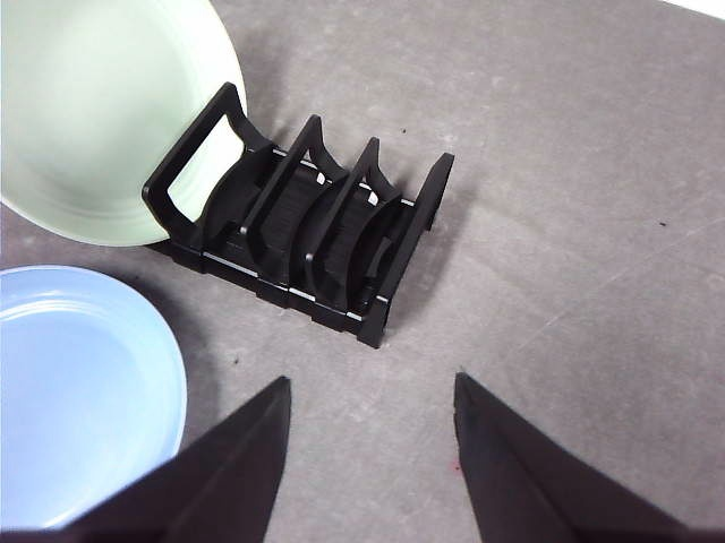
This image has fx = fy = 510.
What distance along the pointing axis separates the jaws from the blue plate seen at (94, 379), in m? Digits only.
0.176
Would a move to the left bring the gripper in line with the blue plate seen at (94, 379)?
yes
